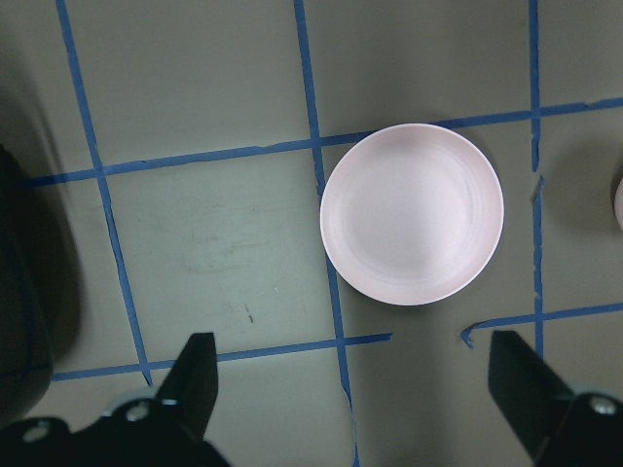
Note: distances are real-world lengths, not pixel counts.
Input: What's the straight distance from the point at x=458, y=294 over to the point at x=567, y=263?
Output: 13.2 cm.
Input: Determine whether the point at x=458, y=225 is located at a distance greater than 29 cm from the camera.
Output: Yes.
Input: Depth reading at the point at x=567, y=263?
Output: 53.3 cm.
